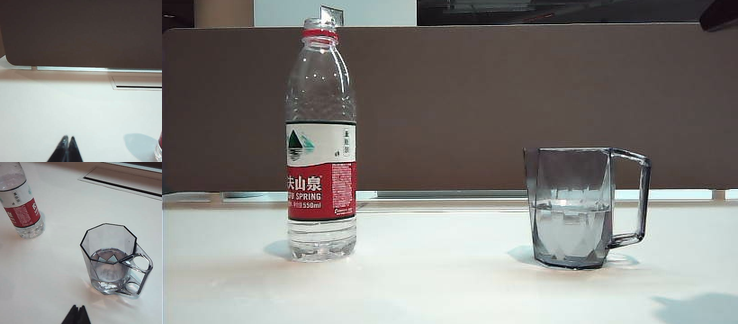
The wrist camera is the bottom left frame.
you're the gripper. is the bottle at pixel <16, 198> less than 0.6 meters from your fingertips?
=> yes
